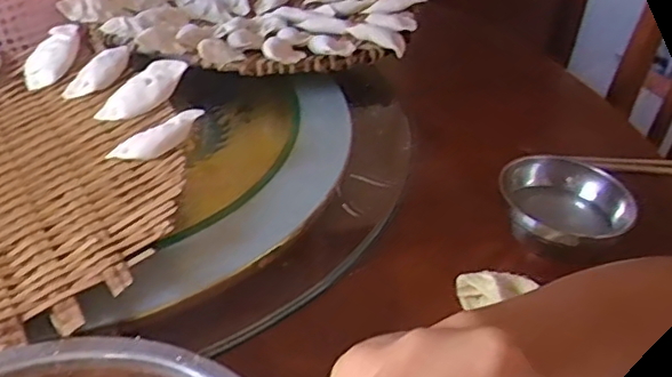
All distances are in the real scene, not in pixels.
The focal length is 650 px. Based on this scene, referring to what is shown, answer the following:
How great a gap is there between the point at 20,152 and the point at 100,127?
66mm

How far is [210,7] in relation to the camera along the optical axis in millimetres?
797

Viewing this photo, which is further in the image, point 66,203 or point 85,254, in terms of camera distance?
point 66,203

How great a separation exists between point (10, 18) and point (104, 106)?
198 millimetres

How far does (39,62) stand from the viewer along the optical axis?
0.608m

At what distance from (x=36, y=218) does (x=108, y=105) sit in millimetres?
136

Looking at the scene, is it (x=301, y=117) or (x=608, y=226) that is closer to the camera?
(x=608, y=226)

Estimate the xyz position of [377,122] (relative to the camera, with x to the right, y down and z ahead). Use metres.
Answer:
(0.041, -0.064, 0.635)

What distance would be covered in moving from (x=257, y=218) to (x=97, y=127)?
16.0cm

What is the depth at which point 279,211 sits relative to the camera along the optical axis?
55.1cm

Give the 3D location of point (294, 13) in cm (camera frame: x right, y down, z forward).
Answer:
(-5.1, -21.4, 79.2)

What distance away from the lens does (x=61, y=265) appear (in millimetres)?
429

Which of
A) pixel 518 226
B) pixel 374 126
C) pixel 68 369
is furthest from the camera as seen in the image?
pixel 374 126

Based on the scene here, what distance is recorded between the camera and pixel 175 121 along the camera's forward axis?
20.31 inches

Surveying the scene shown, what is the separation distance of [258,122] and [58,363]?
33.8 cm

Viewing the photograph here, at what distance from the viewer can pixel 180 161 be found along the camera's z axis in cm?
50.4

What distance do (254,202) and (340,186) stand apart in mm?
72

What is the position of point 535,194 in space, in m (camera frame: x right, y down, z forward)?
(0.184, 0.006, 0.597)

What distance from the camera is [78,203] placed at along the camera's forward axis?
476mm

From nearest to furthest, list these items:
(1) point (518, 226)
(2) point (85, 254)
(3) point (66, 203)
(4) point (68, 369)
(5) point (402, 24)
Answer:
(4) point (68, 369), (2) point (85, 254), (3) point (66, 203), (1) point (518, 226), (5) point (402, 24)

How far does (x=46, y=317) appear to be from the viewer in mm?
395

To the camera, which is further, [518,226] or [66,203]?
[518,226]

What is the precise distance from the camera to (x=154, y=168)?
0.500 metres
